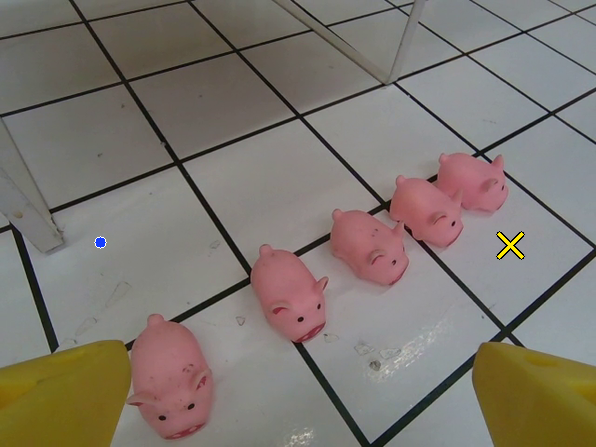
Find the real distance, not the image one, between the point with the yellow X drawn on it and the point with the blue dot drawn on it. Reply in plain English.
They're about 9.9 in apart.
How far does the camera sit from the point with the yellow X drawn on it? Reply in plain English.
It's 9.2 in away.
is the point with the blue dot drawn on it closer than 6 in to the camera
no
